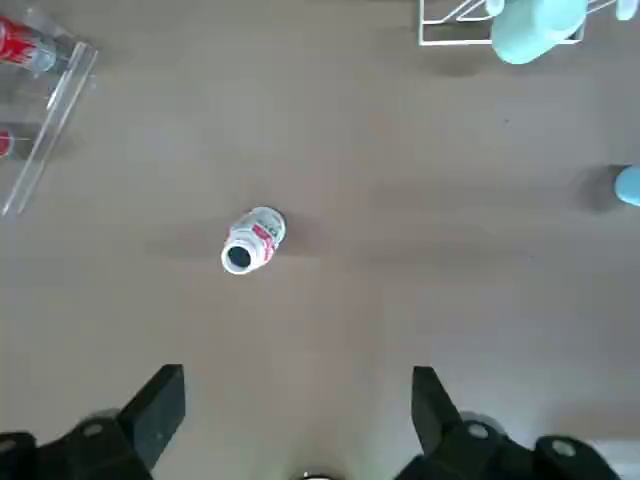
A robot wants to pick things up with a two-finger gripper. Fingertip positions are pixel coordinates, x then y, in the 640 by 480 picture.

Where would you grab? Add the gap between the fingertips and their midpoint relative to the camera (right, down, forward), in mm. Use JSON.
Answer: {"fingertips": [[240, 223], [259, 273]], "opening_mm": 64, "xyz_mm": [-85, 4, 460]}

